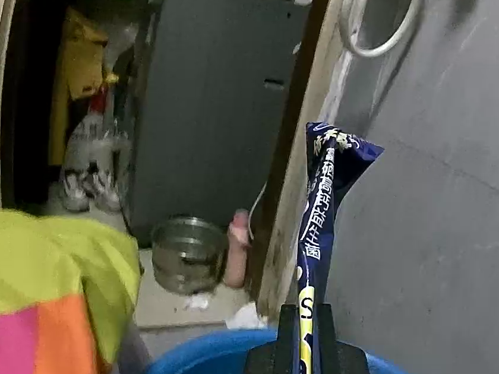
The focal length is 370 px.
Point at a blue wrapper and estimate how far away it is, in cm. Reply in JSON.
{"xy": [340, 155], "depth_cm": 14.7}
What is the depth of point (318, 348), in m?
0.09
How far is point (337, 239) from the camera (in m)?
0.93
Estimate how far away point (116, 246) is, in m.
0.25
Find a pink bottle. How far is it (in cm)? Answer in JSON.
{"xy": [237, 233], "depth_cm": 102.8}
